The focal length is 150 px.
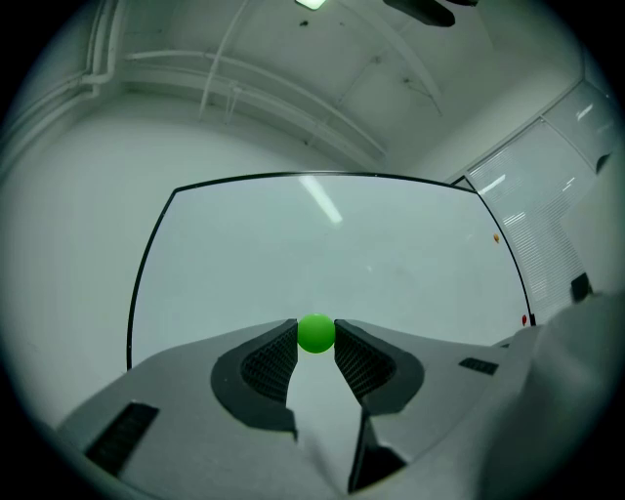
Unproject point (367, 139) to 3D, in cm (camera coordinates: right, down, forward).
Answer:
(81.6, -166.8, 186.8)

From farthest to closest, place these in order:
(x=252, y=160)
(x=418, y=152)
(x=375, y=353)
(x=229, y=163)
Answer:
(x=418, y=152)
(x=252, y=160)
(x=229, y=163)
(x=375, y=353)

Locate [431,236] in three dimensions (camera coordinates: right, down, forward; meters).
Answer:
(0.284, -0.029, 0.303)

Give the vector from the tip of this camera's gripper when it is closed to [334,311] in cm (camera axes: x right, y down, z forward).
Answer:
(2.4, 4.6, 11.1)

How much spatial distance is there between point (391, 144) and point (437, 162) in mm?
931

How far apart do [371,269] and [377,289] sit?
0.04 m

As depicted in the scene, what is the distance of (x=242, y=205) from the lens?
1.071ft

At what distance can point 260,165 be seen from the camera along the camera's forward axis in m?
1.21

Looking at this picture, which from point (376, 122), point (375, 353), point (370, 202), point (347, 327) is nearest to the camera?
point (375, 353)

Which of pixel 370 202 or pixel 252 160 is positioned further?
pixel 252 160

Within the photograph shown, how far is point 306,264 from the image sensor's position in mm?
260

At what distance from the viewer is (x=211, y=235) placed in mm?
283

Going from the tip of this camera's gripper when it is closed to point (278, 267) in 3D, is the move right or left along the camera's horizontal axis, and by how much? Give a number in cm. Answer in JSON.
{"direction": "left", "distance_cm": 7.0}

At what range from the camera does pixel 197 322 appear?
19.8cm

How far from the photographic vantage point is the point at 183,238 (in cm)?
27.8

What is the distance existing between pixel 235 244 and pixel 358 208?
281 mm

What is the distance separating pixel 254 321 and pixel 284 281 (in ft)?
0.27

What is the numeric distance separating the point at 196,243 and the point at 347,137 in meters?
2.51

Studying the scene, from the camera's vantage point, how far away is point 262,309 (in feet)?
0.72

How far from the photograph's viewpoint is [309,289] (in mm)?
238

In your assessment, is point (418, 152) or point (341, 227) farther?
point (418, 152)

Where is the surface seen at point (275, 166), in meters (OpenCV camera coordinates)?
(-0.380, -0.820, 1.336)

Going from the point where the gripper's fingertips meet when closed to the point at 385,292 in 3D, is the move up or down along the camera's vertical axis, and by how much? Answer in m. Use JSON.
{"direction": "down", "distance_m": 0.024}

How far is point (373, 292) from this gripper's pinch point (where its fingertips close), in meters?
0.16

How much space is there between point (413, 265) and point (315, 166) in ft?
6.26

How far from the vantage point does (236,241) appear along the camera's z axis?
0.911 ft

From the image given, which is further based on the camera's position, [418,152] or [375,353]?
[418,152]
